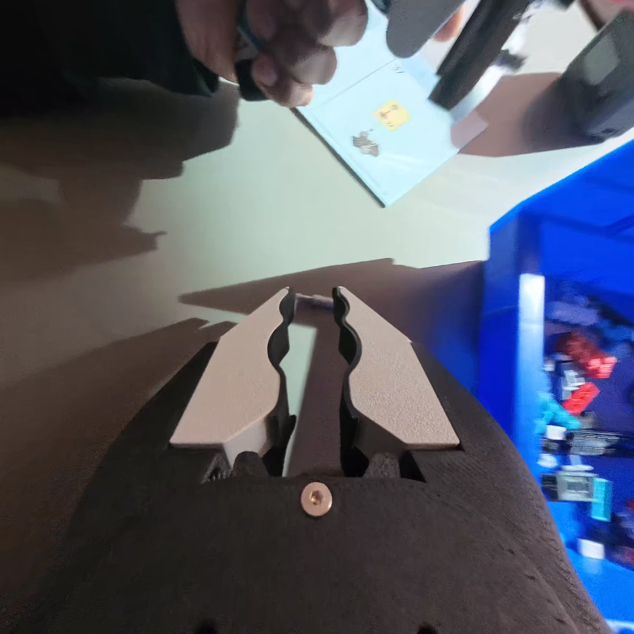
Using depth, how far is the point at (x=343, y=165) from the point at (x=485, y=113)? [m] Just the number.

0.141

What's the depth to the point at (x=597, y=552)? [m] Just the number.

0.164

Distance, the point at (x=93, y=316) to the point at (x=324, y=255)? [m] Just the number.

0.151

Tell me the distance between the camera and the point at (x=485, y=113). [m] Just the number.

0.230

